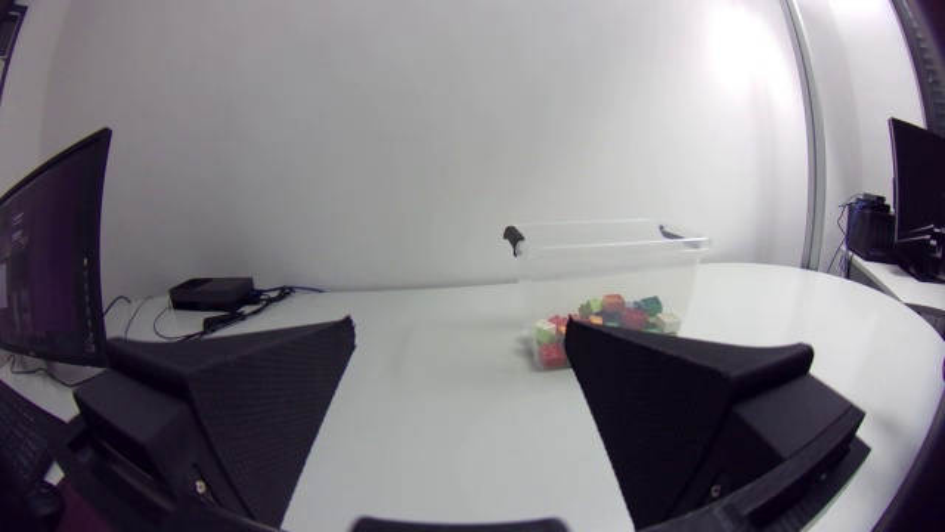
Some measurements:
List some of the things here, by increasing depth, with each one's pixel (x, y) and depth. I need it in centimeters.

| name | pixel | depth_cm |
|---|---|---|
| clear plastic bin | [625, 274] | 38.3 |
| colored toy block | [613, 303] | 39.7 |
| colored toy block | [653, 306] | 39.8 |
| colored toy block | [631, 318] | 40.4 |
| colored toy block | [666, 321] | 40.4 |
| colored toy block | [545, 331] | 40.9 |
| colored toy block | [550, 355] | 41.8 |

